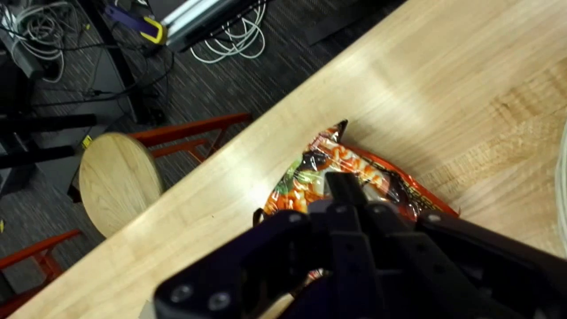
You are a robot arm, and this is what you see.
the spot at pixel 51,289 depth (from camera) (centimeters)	56
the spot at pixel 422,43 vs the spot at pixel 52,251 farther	spot at pixel 52,251
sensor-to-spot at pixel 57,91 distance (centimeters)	186
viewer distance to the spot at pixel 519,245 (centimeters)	11
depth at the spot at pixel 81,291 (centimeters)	52
